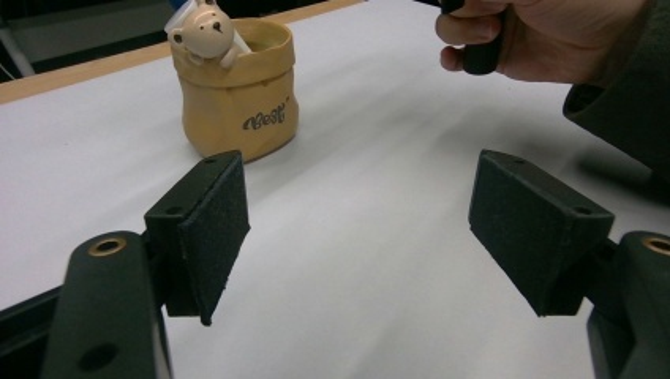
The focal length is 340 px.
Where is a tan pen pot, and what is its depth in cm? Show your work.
Pixel: (240, 105)
Endpoints: (184, 98), (293, 82)
Size in pixels = sqrt((293 - 184)^2 + (98 - 82)^2) = 110 px
True size ≈ 7.3 cm
Depth = focal length * true size / size in pixels = 340 * 7.3 / 110 = 22.6 cm
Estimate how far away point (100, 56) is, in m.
1.494
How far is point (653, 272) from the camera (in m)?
0.062
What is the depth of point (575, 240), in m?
0.074
